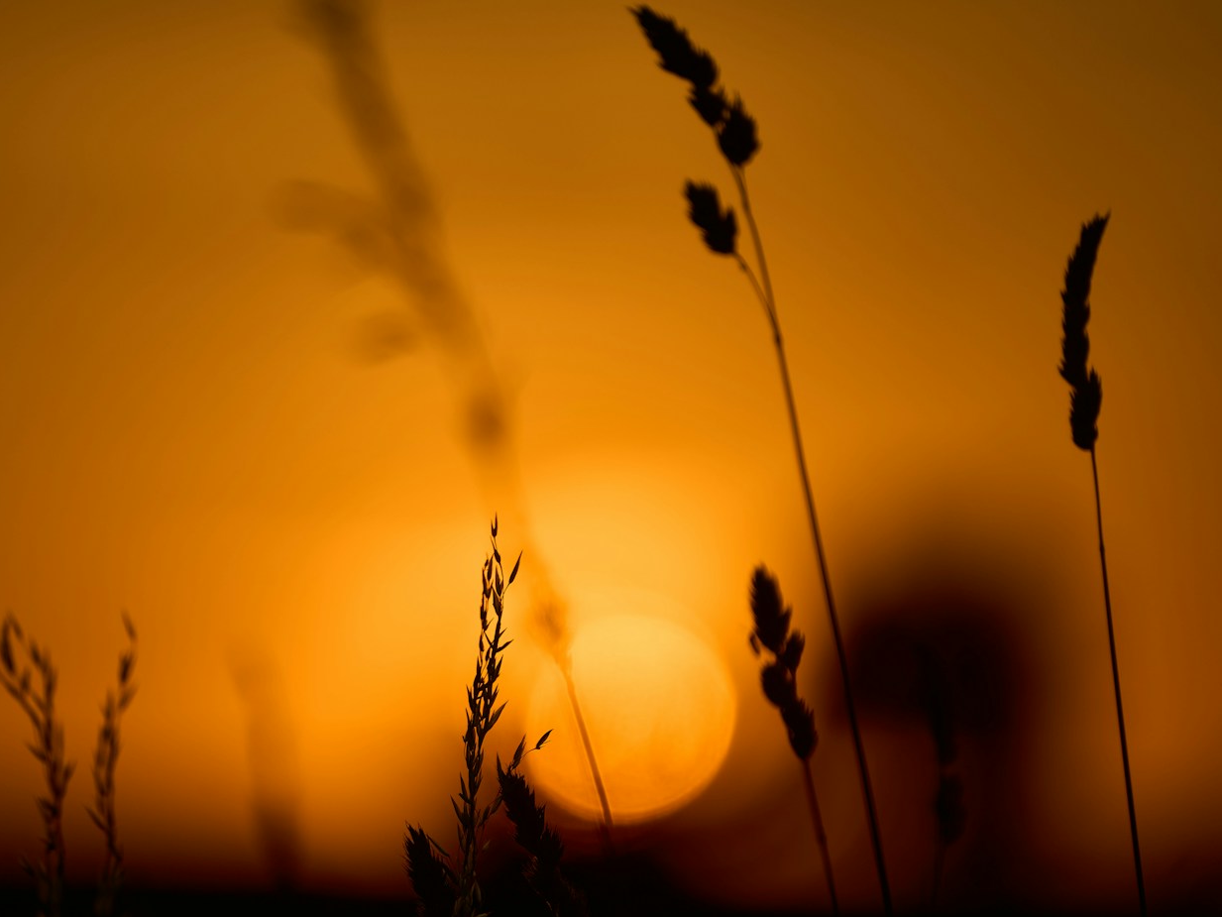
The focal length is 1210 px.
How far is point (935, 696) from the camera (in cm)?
39.7
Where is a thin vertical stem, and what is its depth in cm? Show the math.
Pixel: (822, 558)
Edges: (739, 171), (892, 914)
Span in the image = √((892 − 739)² + (914 − 171)²) = 759 px
Real span ≈ 20.6 cm
Depth = focal length × real span / span in the image = 1210 × 20.6 / 759 = 32.8 cm
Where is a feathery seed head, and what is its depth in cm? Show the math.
Pixel: (1077, 335)
Edges: (1080, 446), (1093, 217)
Span in the image = √((1093 − 1080)² + (446 − 217)²) = 229 px
Real span ≈ 6.3 cm
Depth = focal length × real span / span in the image = 1210 × 6.3 / 229 = 33.3 cm
